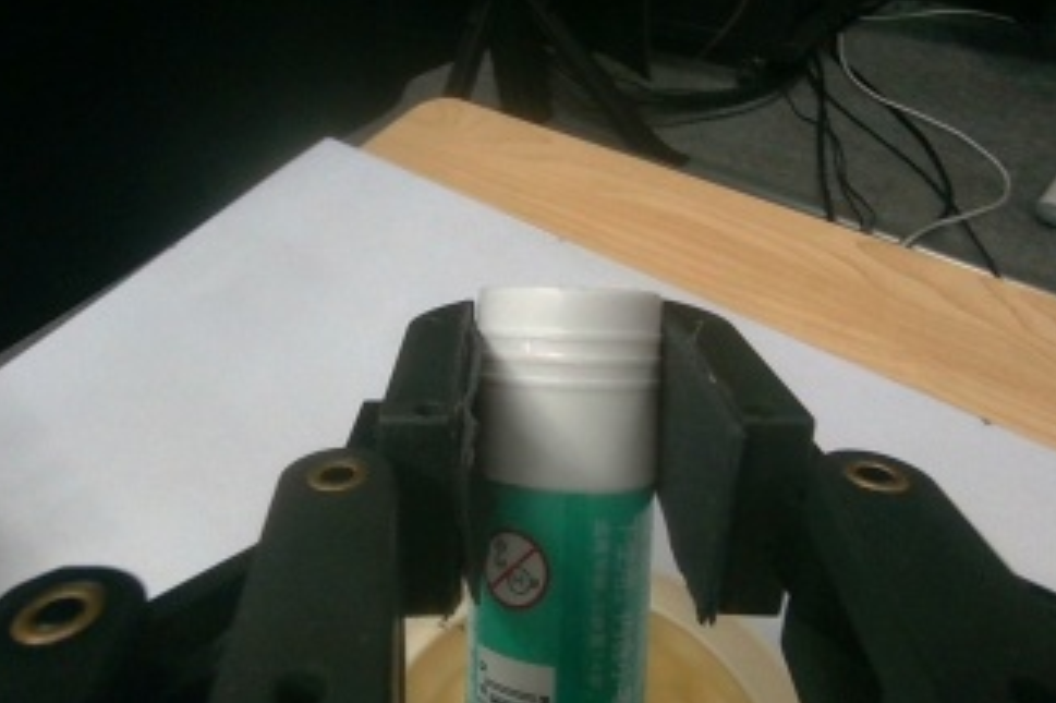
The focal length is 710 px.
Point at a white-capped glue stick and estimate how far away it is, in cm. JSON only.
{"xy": [573, 338], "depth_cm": 8.9}
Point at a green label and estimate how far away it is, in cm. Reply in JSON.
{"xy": [557, 642], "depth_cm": 8.7}
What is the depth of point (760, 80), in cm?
147.9
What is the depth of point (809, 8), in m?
1.449
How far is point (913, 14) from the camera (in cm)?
154.7
